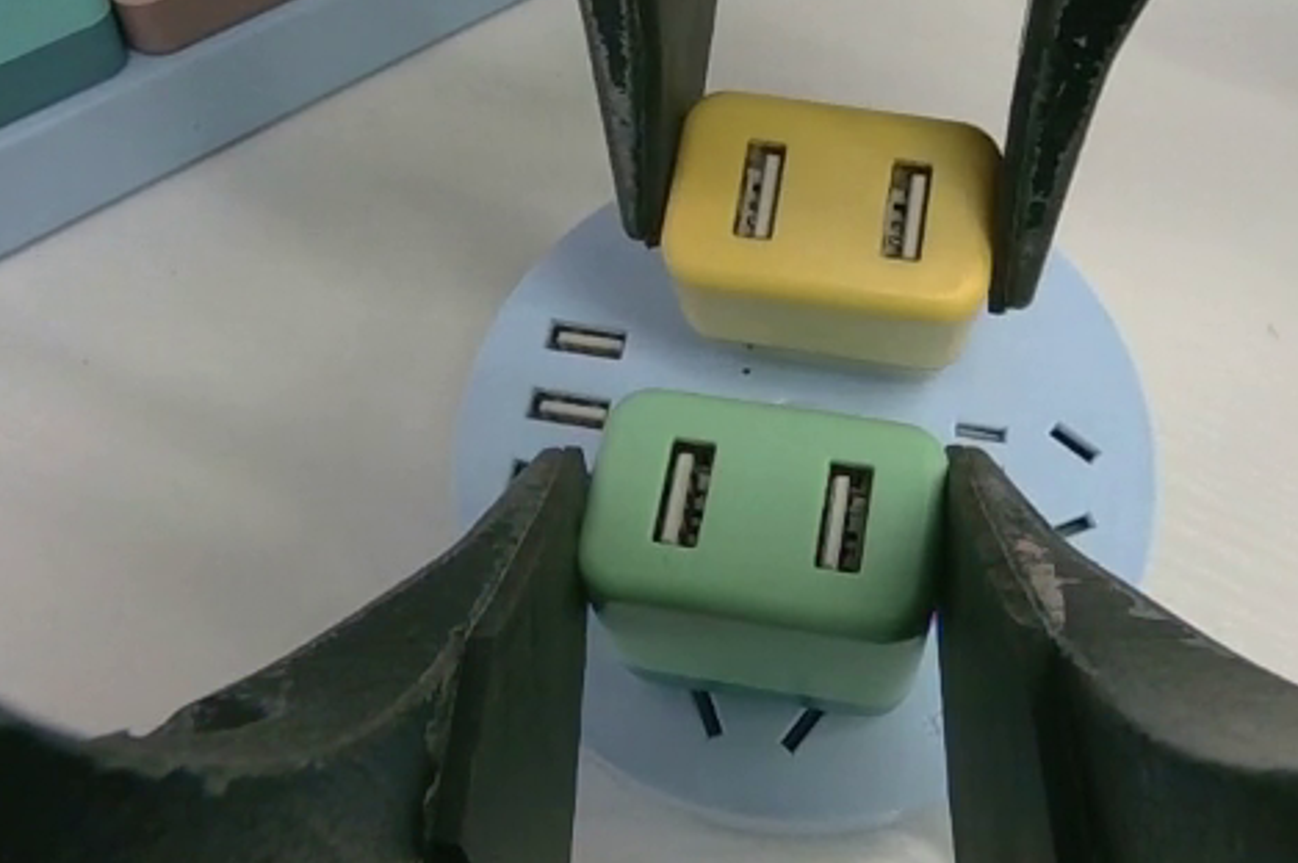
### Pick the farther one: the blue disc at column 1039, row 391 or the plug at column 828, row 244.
The blue disc

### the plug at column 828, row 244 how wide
3.8 cm

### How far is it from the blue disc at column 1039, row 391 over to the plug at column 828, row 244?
6.5 cm

